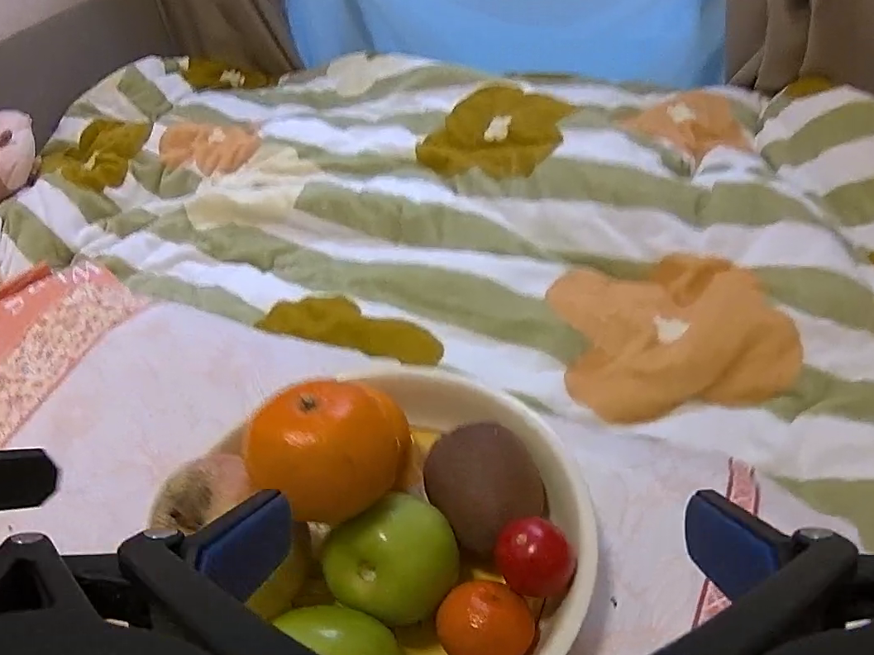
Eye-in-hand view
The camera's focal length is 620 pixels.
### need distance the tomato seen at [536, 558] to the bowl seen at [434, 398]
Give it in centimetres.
11.4 cm

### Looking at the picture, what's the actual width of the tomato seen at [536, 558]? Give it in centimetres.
2.8 cm

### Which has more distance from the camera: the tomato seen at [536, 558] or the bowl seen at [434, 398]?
the bowl

